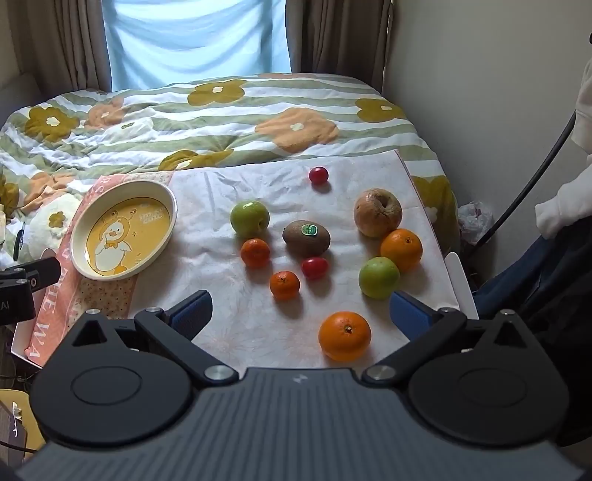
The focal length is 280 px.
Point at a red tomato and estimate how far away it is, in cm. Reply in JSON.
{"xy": [313, 268], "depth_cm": 34.5}
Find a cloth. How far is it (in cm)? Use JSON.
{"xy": [340, 37], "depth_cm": 123.9}
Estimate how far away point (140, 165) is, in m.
0.800
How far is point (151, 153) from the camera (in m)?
0.835
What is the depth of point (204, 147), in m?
0.851
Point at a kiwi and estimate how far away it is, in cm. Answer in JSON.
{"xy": [305, 238], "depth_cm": 35.9}
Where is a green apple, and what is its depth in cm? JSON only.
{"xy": [379, 276], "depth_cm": 32.0}
